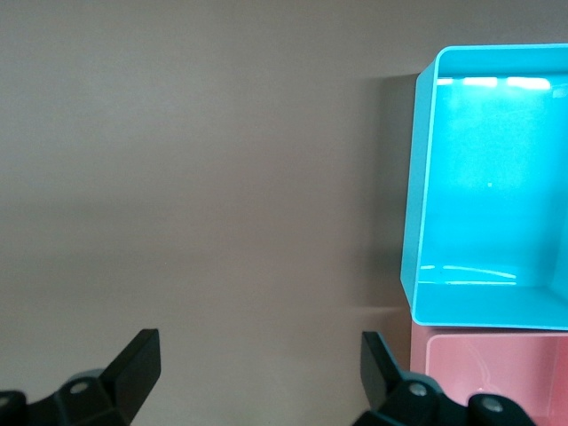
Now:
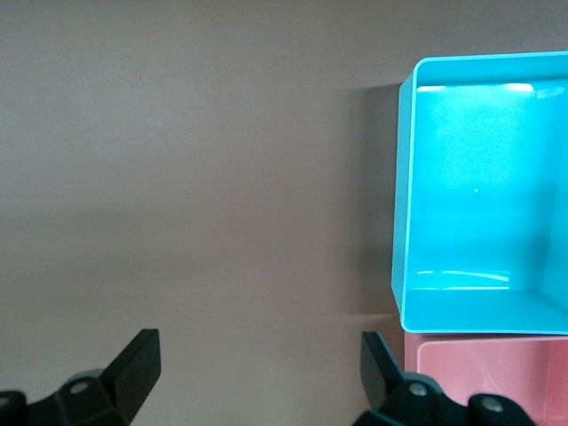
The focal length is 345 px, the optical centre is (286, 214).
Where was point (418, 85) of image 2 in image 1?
[439, 75]
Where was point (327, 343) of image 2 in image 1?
[334, 334]
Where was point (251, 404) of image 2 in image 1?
[256, 393]
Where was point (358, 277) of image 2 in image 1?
[367, 269]
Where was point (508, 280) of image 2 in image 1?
[515, 277]
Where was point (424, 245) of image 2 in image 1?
[435, 239]
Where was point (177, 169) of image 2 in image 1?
[189, 156]
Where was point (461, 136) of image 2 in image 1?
[478, 129]
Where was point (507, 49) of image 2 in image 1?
[528, 41]
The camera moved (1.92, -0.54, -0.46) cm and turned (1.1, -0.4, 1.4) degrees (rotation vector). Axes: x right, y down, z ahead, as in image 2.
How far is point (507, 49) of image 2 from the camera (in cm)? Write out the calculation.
Match in image 1: (528, 41)
Lens distortion: small
With the camera's turn undone = (528, 41) rotated by (-1.1, 0.4, -1.4) degrees = (525, 43)
Parallax in x = 525 - 507 = 18 px
Pixels from centre = 525 - 286 = 239 px
Depth = (focal length × move right - pixels from centre × move ahead) / parallax = (345 × 1.92 - 239 × (-0.46)) / 18 = (662.4 - (-109.94)) / 18 = 772.34 / 18 = 42.9 cm
